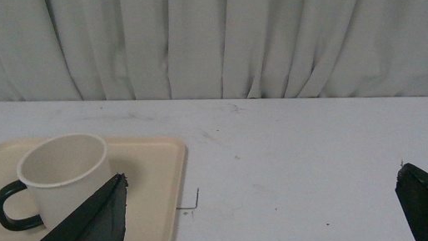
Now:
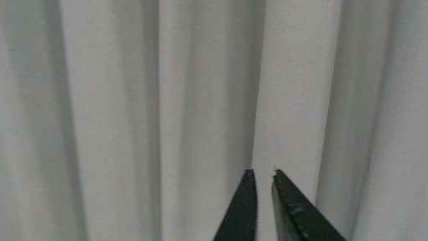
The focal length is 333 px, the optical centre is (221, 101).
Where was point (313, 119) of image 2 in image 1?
out of view
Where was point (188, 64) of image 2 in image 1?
out of view
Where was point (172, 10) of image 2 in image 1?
out of view
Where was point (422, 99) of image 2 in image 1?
out of view
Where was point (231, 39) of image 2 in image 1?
out of view
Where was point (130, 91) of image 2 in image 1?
out of view
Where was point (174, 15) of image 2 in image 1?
out of view
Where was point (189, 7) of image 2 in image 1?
out of view
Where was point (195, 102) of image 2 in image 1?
out of view
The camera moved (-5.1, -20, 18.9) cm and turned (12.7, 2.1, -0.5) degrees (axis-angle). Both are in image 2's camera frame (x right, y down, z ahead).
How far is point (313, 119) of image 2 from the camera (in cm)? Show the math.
Same point in image 1: out of view, so can't triangulate
Depth ≈ 30.0 cm
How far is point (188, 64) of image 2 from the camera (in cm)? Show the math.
Same point in image 1: out of view, so can't triangulate
Depth ≈ 29.0 cm
